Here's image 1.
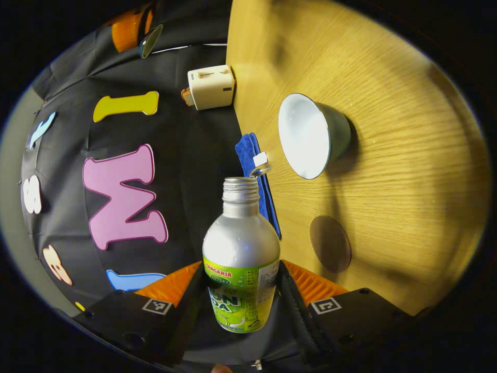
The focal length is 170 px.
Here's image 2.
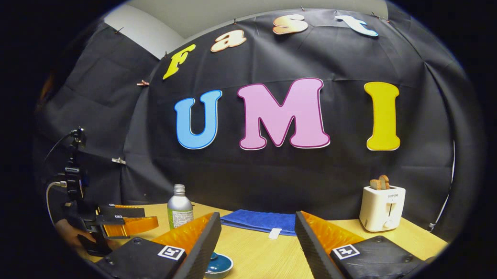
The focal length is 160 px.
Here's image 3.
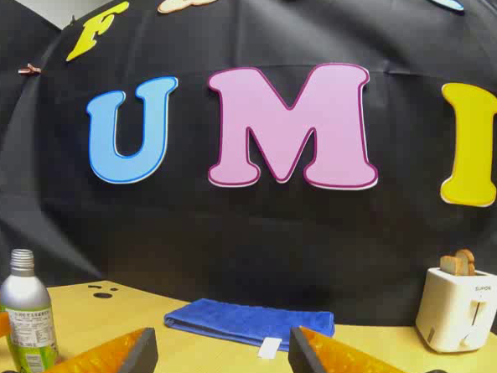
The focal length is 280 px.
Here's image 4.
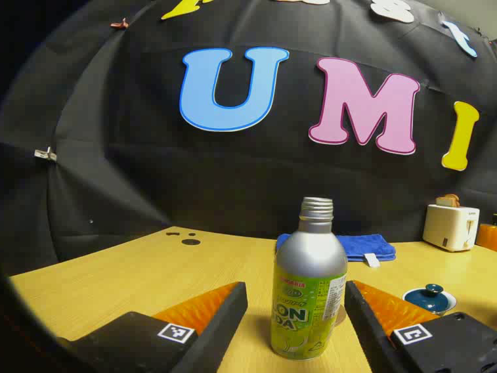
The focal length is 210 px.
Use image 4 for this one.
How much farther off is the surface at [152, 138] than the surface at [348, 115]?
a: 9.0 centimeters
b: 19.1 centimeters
a
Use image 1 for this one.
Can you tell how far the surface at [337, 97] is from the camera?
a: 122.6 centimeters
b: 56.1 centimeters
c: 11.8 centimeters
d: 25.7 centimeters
c
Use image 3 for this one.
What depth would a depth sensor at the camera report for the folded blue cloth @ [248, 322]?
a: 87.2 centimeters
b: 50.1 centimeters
b
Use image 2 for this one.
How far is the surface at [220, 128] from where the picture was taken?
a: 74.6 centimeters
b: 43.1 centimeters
a
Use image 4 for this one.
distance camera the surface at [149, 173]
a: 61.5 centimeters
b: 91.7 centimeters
a
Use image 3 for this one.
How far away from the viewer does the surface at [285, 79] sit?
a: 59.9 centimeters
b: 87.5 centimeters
a
